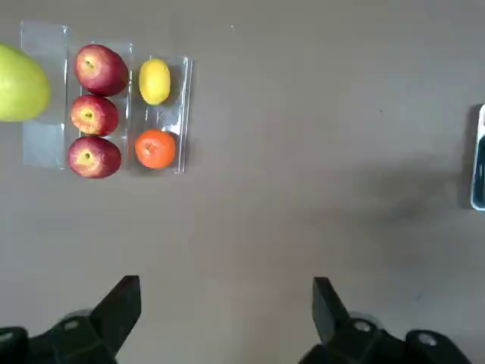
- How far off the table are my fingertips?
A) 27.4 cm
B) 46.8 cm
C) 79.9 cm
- B
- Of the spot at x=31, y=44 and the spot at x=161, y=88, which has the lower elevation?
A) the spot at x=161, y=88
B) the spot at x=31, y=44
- A
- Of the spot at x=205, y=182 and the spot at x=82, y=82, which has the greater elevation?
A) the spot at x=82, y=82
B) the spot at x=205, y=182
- A
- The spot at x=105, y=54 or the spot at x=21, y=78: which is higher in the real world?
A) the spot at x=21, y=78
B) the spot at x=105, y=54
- A
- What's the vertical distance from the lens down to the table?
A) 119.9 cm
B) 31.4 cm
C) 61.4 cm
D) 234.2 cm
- C
